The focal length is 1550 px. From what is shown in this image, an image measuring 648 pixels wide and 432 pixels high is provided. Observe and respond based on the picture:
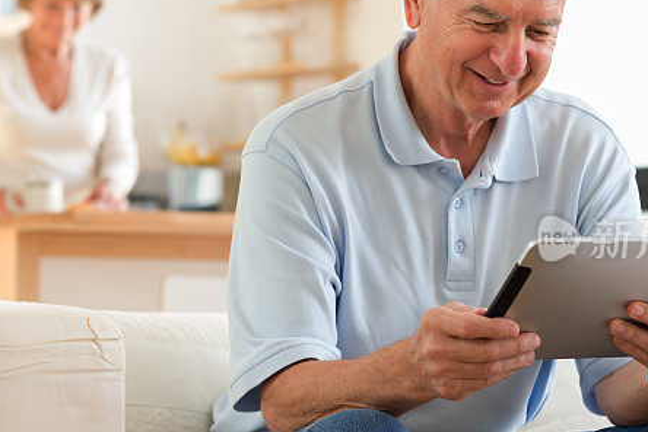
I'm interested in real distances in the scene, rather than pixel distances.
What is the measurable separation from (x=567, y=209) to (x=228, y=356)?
497mm

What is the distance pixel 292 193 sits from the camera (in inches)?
72.8

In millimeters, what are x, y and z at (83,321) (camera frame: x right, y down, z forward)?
(-243, 107, 1560)

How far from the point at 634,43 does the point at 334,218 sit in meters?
3.24

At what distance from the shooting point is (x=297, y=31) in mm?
5686

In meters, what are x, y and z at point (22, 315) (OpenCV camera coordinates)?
(-0.30, 0.10, 1.52)

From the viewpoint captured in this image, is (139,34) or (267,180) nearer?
(267,180)

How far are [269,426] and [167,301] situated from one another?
1.88m

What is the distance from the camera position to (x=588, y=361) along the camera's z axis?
6.43ft

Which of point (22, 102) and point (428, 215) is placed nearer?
point (428, 215)

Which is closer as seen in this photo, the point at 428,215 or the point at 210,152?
the point at 428,215

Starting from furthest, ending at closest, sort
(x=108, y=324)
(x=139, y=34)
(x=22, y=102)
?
(x=139, y=34), (x=22, y=102), (x=108, y=324)

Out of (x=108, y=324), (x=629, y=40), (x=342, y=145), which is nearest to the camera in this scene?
(x=108, y=324)

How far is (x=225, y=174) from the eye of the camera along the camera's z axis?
231 inches

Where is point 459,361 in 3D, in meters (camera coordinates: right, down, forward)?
(0.14, 0.15, 1.60)

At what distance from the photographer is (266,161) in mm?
1877

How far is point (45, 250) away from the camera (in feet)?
11.4

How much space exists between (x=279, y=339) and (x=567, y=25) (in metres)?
3.60

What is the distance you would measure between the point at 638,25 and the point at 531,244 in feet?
11.7

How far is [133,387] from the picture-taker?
1954 millimetres

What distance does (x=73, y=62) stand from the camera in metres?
4.24

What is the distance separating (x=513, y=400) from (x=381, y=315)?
0.21 meters

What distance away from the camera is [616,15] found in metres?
4.99
